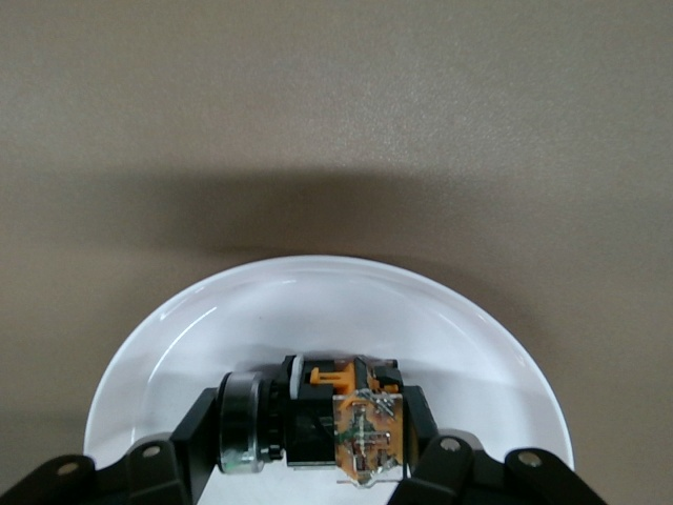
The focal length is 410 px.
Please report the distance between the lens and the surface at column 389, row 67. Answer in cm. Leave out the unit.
14.2
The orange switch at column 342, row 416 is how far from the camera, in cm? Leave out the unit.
13.8
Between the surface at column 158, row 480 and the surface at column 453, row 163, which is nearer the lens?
surface at column 158, row 480
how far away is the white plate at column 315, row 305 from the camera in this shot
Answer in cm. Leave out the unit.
15.3
